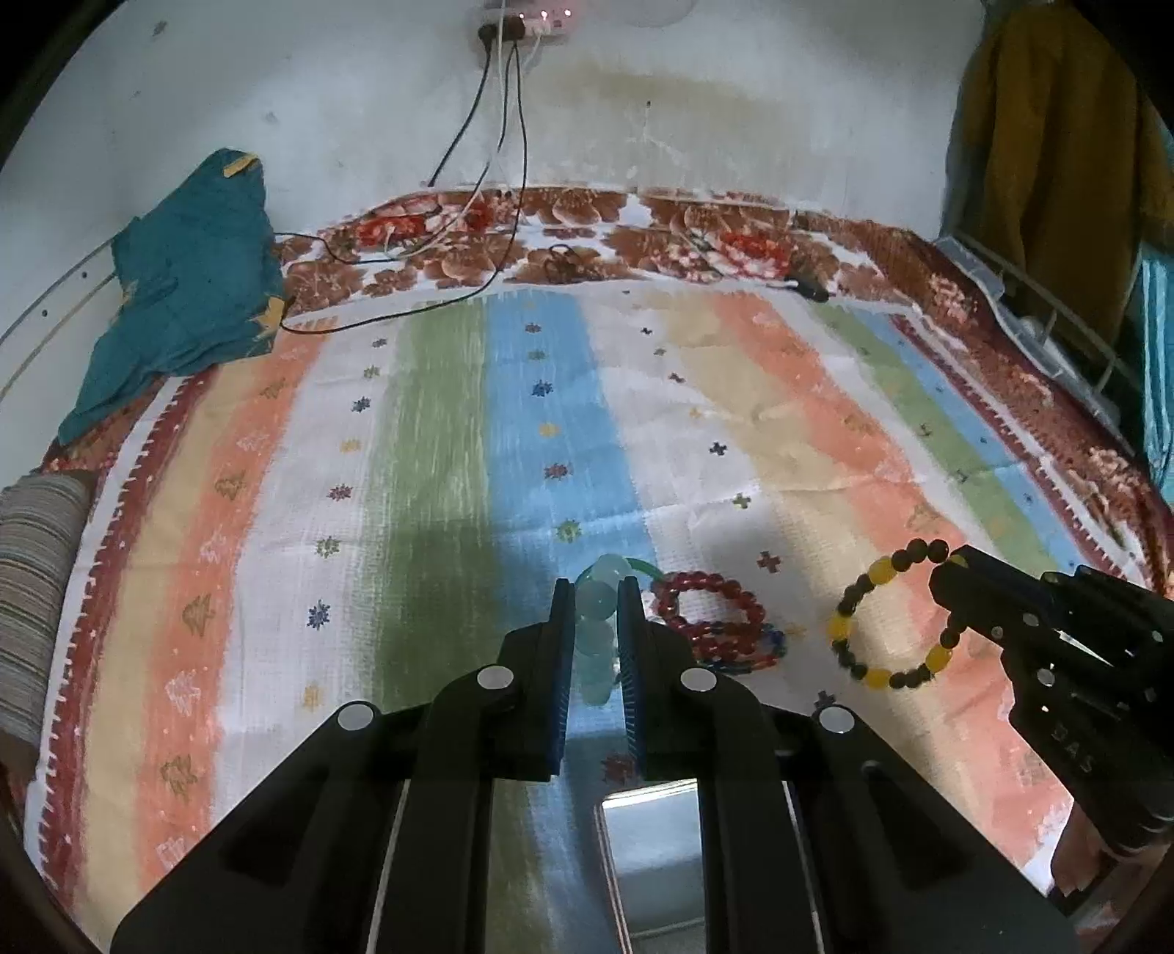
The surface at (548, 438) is 0cm above the bed.
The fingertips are 15cm off the bed.
